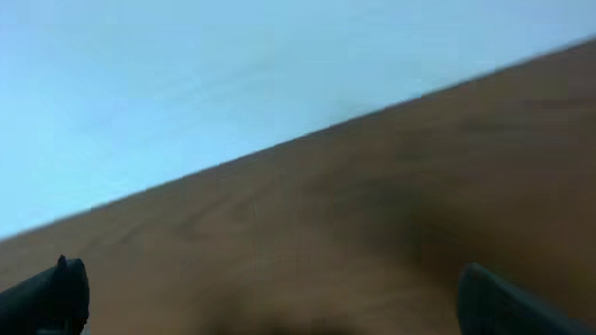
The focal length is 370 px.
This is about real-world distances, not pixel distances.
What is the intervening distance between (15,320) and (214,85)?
43.8cm

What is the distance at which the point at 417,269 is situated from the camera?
406mm

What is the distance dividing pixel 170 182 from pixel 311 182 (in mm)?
248

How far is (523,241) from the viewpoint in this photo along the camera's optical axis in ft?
1.28

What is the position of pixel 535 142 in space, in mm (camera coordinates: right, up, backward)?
(277, 29, -454)

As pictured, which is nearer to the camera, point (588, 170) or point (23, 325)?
point (23, 325)

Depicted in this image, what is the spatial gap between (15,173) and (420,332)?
59.5 cm

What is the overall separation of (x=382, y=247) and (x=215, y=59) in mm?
299

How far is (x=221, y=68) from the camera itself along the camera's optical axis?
1.514ft

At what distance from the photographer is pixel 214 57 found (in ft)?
1.47

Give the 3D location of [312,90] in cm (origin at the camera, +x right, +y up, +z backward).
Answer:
(2.0, 10.7, -51.3)

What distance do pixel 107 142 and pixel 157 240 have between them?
6.35 inches

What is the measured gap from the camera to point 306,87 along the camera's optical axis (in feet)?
1.67

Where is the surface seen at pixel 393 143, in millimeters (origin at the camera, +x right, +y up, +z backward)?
(129, 32, -518)

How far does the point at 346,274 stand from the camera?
42.6 centimetres

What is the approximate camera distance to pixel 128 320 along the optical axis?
0.47 metres

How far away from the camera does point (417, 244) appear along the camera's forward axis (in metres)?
0.42

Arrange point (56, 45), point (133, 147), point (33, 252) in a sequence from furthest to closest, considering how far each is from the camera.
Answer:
point (33, 252) > point (133, 147) > point (56, 45)

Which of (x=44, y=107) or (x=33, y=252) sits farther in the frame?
(x=33, y=252)

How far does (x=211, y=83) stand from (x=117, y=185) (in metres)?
0.26

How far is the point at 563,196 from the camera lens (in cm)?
40.6

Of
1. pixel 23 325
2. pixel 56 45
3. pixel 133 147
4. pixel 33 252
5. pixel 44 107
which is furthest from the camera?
pixel 33 252

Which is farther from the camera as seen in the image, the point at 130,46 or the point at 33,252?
the point at 33,252
